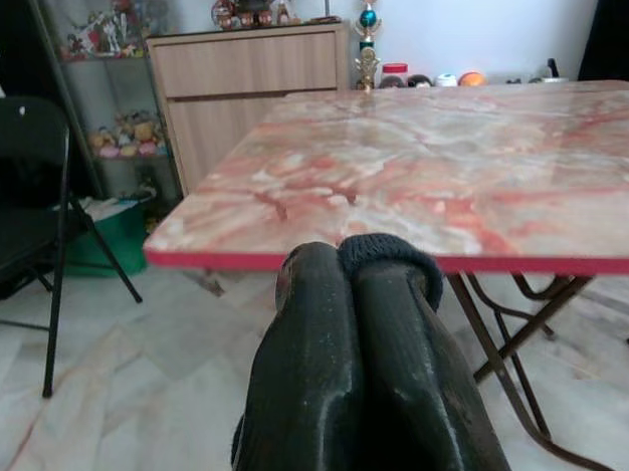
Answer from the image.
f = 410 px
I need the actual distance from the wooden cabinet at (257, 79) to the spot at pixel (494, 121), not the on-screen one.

Approximately 69.7 centimeters.

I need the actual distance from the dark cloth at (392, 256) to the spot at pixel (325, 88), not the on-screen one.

About 116.5 centimeters, straight-line.

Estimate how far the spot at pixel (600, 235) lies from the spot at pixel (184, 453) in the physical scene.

About 92.1 centimeters.

